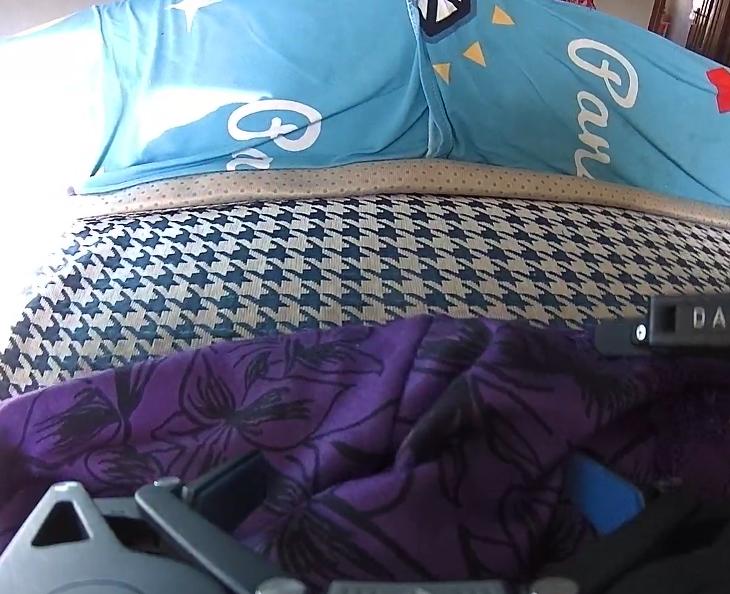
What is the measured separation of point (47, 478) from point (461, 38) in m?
0.40

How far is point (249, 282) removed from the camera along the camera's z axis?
11.24 inches

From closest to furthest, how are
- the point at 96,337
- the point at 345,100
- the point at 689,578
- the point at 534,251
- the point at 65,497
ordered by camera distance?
1. the point at 689,578
2. the point at 65,497
3. the point at 96,337
4. the point at 534,251
5. the point at 345,100

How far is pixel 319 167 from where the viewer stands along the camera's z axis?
370 mm

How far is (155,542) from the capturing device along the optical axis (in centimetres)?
7.9

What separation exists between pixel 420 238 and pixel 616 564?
278 millimetres

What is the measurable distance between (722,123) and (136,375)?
1.880 ft

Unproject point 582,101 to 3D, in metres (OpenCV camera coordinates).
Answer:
(0.194, -0.187, 0.367)

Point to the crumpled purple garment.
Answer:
[343, 414]

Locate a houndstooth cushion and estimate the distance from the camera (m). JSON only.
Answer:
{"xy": [406, 252], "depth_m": 0.309}

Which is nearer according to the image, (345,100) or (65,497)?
(65,497)

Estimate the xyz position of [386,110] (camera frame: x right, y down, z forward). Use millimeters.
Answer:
(15, -155, 363)

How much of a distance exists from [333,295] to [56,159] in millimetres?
307

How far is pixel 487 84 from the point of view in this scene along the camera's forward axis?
0.35m

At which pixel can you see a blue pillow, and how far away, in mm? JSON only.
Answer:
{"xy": [314, 72], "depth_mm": 346}

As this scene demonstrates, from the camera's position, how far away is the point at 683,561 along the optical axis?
0.169ft

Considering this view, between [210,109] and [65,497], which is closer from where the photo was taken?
[65,497]

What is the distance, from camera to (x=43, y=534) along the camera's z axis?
6.7cm

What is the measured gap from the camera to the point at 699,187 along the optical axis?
0.41 m

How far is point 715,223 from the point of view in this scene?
385mm
